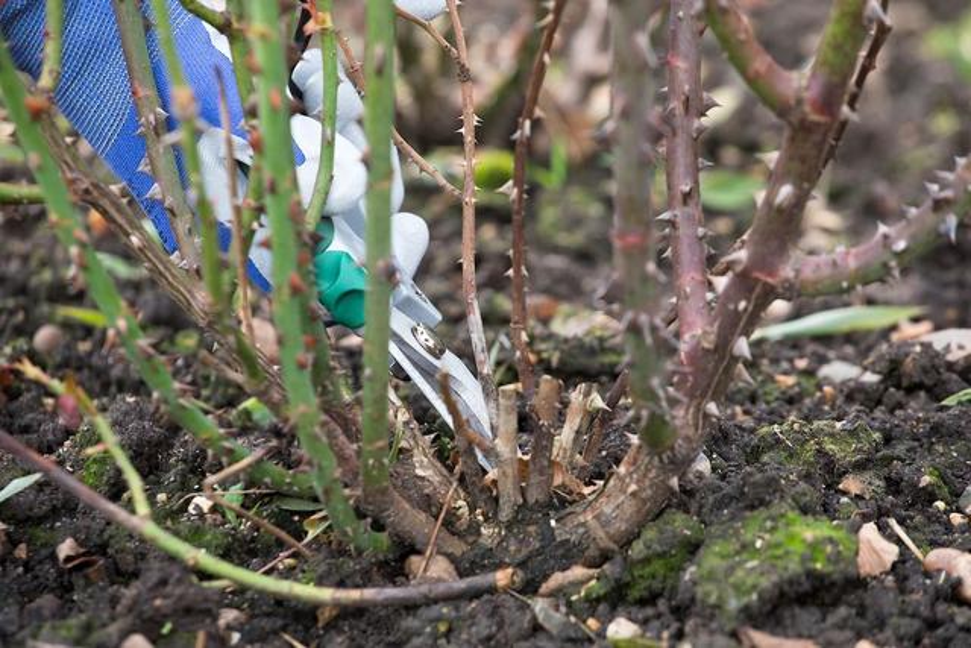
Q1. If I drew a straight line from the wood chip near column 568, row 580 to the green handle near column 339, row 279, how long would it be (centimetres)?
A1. 14.9 centimeters

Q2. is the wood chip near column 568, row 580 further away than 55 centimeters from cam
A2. yes

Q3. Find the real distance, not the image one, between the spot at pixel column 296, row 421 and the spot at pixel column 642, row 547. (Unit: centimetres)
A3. 14.5 centimeters

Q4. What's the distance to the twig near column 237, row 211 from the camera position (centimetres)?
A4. 69.8 centimeters

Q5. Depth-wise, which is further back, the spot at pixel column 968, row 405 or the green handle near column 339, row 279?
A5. the spot at pixel column 968, row 405

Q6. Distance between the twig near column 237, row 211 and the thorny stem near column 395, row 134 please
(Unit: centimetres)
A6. 10.5 centimeters

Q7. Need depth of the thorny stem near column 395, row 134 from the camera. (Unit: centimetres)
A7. 78.1 centimeters

